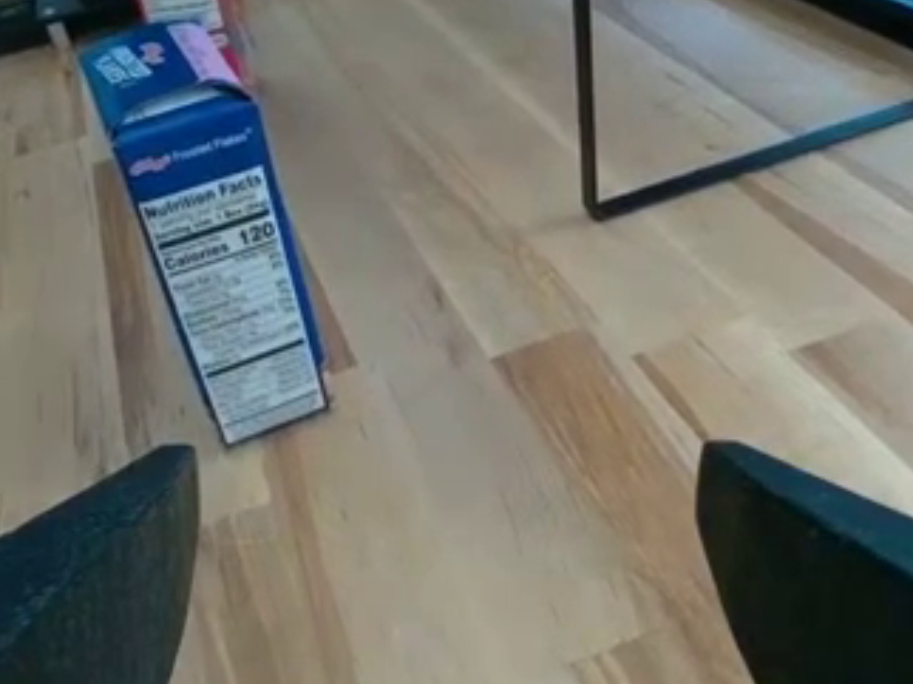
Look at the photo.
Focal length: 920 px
To move the blue box near 174,103 toward the middle of the image, do I slide it right or left?
right
Would the blue box near 174,103 appear on the left or right if this photo were shown unmirrored?
left
